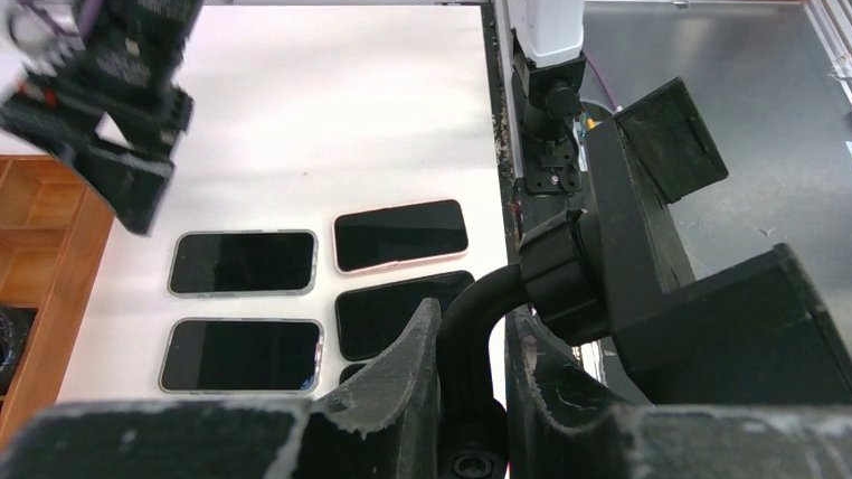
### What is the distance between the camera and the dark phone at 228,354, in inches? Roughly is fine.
In this image, the depth of the dark phone at 228,354 is roughly 19 inches.

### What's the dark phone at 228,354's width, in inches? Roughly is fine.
The breadth of the dark phone at 228,354 is about 3 inches.

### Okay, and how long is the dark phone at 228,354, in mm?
The estimate for the length of the dark phone at 228,354 is 150 millimeters.

